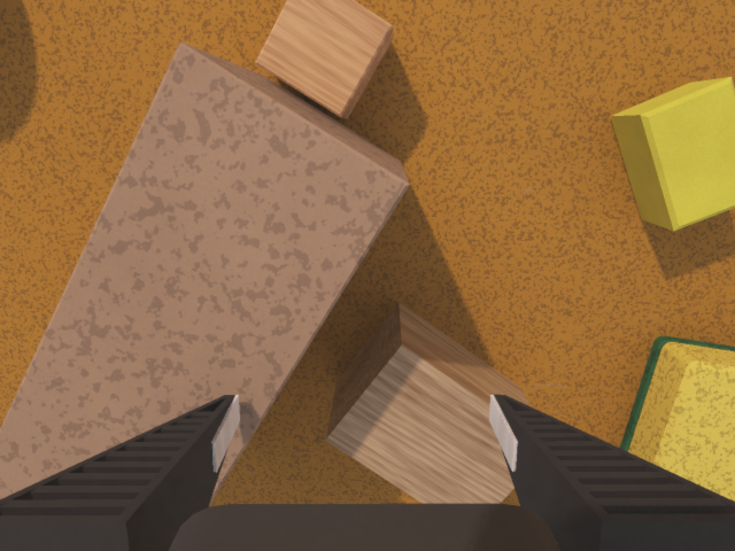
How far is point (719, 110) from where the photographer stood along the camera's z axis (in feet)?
0.57

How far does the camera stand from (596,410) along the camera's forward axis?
0.771 ft

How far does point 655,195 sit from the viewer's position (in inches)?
7.48

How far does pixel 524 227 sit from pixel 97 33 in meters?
0.18

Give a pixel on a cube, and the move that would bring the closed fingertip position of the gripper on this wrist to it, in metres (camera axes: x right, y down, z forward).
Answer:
[326, 49], offset (-0.012, -0.105, 0.032)

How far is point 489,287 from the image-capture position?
222 mm

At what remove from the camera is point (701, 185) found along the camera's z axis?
0.593 ft

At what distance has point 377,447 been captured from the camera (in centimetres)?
19.1

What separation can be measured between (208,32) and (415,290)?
0.13m

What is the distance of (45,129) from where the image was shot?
0.691 feet

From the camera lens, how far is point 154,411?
0.14m

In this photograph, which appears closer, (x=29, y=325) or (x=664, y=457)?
(x=664, y=457)

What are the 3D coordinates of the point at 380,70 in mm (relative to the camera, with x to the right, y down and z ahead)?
(5, -77, 200)

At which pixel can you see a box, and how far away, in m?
[200, 268], 0.131 m

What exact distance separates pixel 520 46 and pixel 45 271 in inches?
8.35

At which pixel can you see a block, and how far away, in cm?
(423, 413), 18.7 cm

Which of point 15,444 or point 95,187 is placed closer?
point 15,444

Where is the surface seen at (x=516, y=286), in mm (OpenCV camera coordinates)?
(62, 5, 221)

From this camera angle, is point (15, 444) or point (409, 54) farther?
point (409, 54)

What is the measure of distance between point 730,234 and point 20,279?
0.29m
